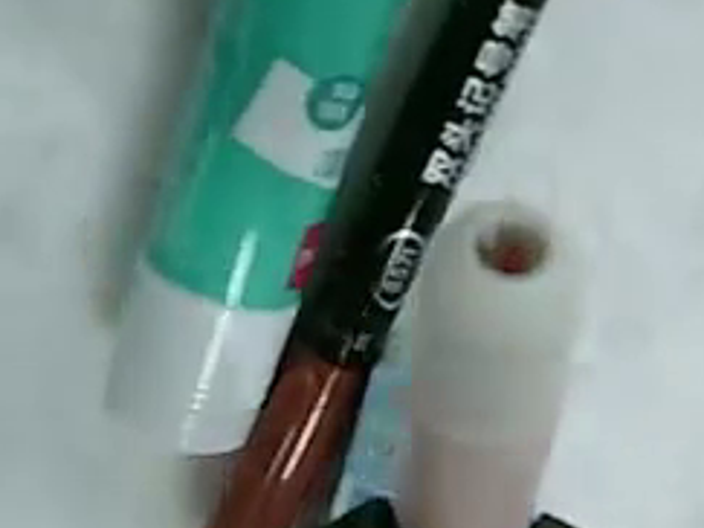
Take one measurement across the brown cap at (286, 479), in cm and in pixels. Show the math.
Actual size: about 1.2 cm
Edges: (241, 458), (319, 495)
Size in pixels = sqrt((319 - 241)^2 + (495 - 458)^2) = 86 px
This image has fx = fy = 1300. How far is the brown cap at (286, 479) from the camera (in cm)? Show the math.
Distance from the camera = focal length * actual size / size in pixels = 1300 * 1.2 / 86 = 18.1 cm
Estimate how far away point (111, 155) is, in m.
0.163
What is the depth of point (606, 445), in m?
0.182
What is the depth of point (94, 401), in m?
0.176
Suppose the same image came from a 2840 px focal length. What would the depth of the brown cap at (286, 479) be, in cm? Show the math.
Distance from the camera = focal length * actual size / size in pixels = 2840 * 1.2 / 86 = 39.6 cm
